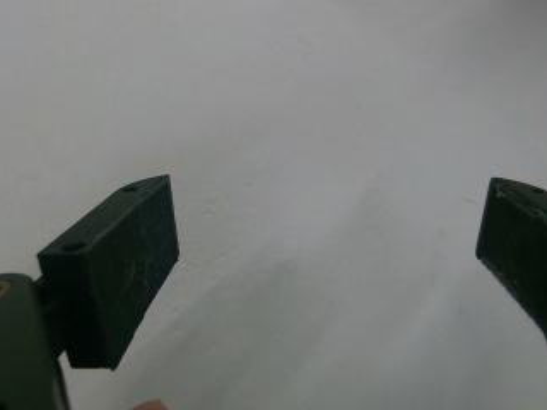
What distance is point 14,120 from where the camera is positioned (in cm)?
17.0

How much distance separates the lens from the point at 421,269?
5.52 inches

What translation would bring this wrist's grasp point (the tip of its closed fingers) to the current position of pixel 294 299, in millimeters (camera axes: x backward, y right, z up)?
(-24, -11, -32)

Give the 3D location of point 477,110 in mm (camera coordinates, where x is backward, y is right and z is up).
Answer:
(-179, 103, 48)

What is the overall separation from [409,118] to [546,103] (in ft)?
0.258

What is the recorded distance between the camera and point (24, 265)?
14.1cm

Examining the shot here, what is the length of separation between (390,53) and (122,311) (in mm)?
182

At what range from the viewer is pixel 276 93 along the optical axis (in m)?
0.180

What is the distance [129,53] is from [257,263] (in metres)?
0.127

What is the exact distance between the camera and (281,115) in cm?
17.4

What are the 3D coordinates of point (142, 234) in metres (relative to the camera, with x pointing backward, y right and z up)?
(-0.088, -0.030, -0.007)

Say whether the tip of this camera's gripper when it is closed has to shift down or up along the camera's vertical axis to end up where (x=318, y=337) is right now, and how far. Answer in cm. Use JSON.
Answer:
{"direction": "down", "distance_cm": 4.4}

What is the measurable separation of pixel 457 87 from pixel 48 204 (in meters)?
0.195

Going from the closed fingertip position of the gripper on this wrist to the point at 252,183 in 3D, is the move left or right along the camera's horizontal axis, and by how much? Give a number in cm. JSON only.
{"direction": "left", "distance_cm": 2.8}

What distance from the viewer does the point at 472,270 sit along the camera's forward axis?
5.52 inches

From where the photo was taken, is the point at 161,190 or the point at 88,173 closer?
the point at 161,190

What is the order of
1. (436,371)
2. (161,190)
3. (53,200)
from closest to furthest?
(161,190) < (436,371) < (53,200)

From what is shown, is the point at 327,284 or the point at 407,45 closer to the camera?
the point at 327,284

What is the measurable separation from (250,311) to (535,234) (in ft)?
0.303

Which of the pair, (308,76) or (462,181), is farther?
(308,76)

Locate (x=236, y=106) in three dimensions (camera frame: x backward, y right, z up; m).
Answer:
(-0.176, -0.017, 0.046)

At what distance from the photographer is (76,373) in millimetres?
125

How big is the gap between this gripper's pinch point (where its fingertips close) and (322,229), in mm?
38

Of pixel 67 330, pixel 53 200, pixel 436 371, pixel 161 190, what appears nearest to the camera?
pixel 67 330

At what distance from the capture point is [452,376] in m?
0.123

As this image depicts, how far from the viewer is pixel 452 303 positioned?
13.4cm

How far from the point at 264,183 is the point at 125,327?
8.8 centimetres
